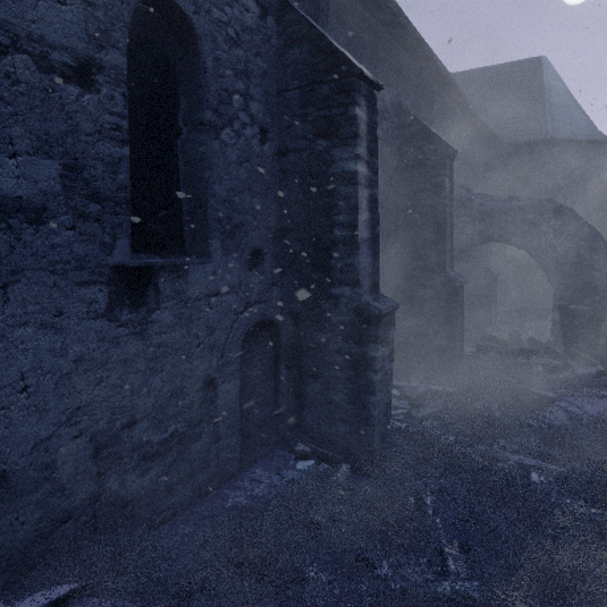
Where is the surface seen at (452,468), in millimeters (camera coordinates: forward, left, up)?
(5317, -1826, -2001)

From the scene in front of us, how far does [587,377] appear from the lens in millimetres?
8372

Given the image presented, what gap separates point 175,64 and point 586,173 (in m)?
20.5

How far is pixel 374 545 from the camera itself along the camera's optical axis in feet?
13.4

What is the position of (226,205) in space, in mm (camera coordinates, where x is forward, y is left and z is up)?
(4956, 912, 1176)

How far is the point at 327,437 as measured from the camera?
5844mm

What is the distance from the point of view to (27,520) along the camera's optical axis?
3.47 meters

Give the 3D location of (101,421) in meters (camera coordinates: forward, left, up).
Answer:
(3.91, 1.84, -1.06)

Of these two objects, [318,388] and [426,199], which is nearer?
[318,388]

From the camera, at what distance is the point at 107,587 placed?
350cm

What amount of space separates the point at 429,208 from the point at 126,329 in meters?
6.89

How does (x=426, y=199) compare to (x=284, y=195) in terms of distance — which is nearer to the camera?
(x=284, y=195)

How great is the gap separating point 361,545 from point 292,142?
4.63 meters

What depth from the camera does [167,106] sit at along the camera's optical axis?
4.51 metres

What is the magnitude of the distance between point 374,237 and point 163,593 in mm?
4332

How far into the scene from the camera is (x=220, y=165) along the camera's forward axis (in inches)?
189

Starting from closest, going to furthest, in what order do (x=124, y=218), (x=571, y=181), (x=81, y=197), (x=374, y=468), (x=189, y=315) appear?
1. (x=81, y=197)
2. (x=124, y=218)
3. (x=189, y=315)
4. (x=374, y=468)
5. (x=571, y=181)

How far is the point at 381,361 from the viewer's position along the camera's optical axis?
17.8 feet

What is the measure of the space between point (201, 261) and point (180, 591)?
304 centimetres

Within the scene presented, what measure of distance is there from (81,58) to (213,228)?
2.01 m

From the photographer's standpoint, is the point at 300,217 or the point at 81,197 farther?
the point at 300,217

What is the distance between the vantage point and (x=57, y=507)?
367 centimetres

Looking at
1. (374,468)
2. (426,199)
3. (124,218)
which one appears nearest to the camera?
(124,218)
